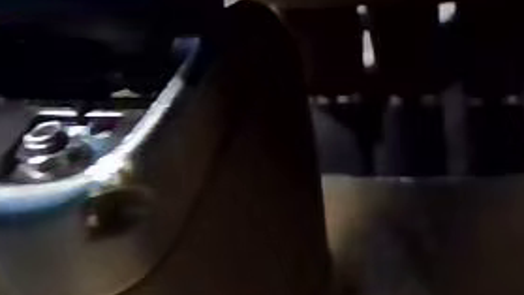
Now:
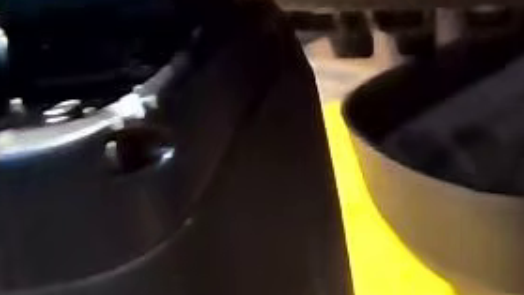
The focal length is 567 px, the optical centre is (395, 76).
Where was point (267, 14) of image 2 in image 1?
on the gripper
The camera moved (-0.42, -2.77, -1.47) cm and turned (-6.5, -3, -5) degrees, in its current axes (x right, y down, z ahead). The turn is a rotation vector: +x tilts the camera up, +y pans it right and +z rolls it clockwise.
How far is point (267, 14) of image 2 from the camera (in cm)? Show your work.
Match in image 1: it moves with the camera, so can't triangulate
Depth ~ 7.3 cm
